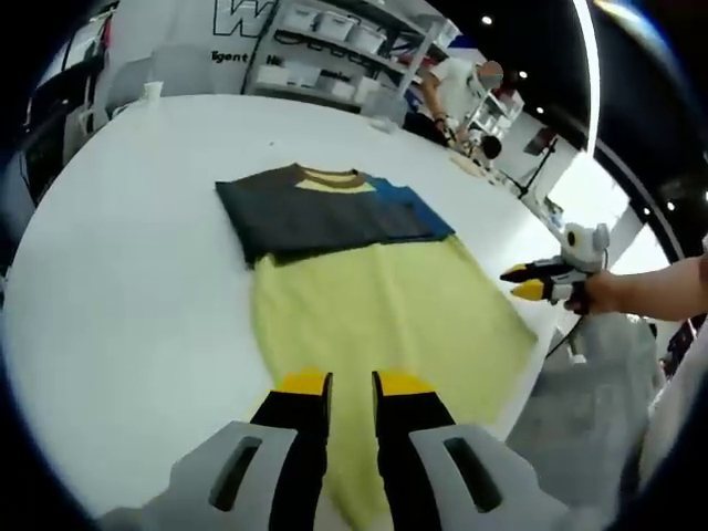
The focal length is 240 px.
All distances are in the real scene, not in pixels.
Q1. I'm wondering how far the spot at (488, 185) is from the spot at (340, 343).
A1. 50.7 inches

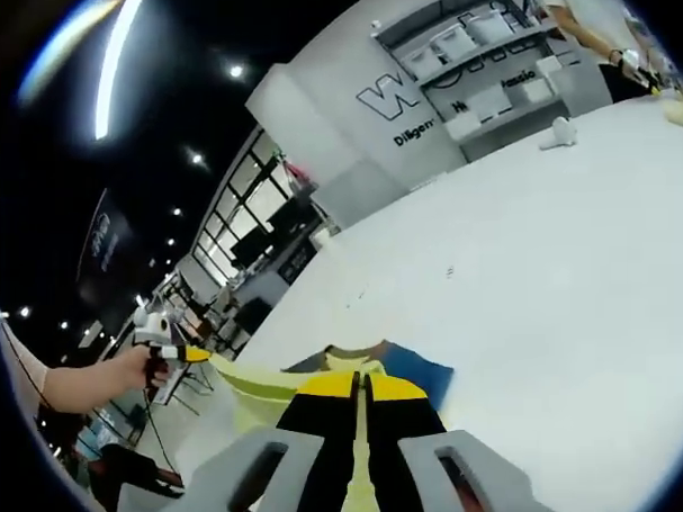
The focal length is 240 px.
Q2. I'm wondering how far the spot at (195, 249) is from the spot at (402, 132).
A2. 246.6 inches

